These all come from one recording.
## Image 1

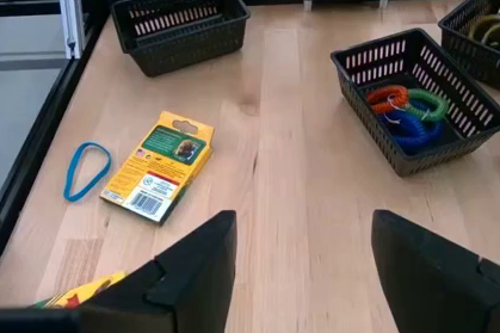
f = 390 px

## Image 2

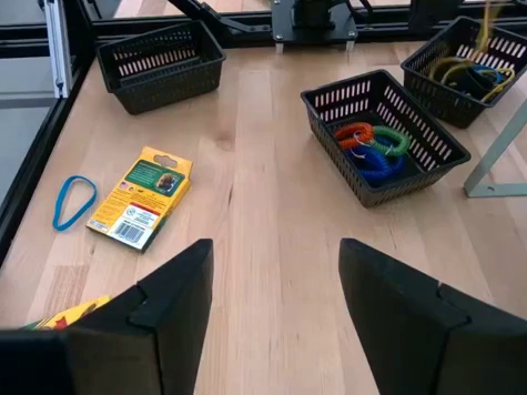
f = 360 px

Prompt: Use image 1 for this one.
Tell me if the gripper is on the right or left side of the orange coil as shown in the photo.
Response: left

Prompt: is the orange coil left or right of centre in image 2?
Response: right

